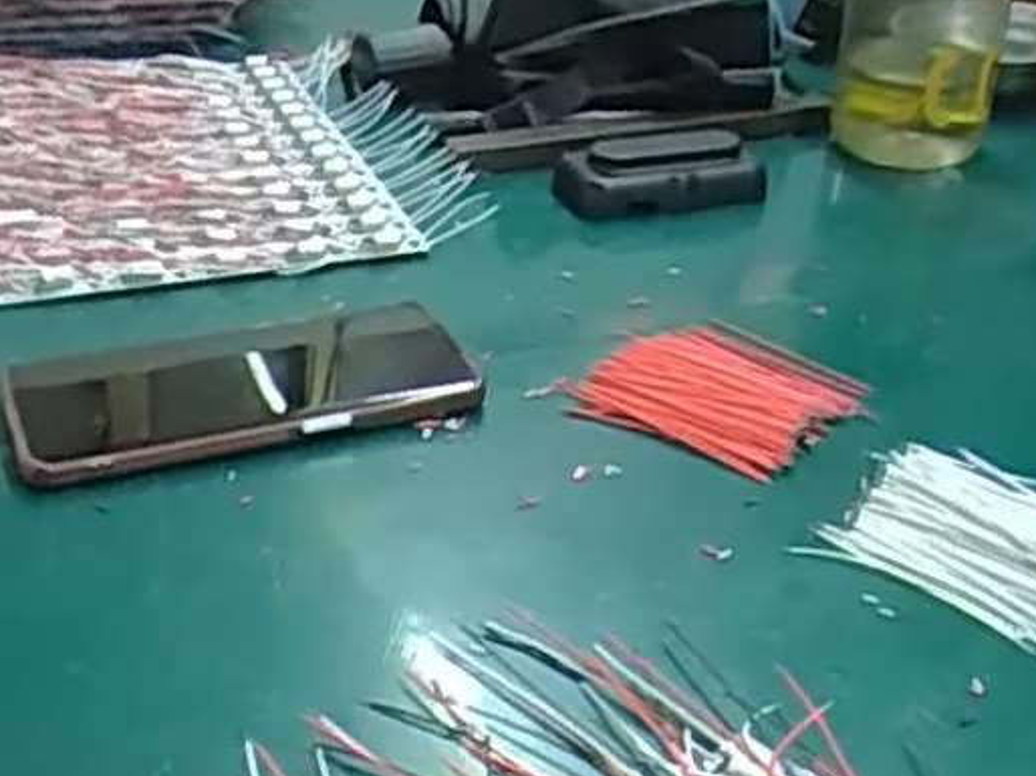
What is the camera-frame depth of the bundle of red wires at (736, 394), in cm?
51.8
